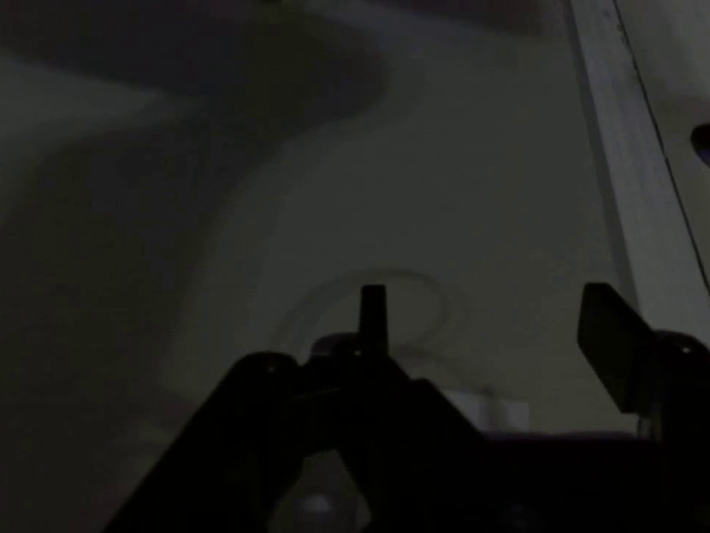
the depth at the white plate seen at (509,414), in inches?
10.6in
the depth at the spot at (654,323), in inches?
12.3in
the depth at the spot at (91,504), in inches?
8.9in
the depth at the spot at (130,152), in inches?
13.0in
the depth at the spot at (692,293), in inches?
13.1in
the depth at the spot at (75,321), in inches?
10.5in
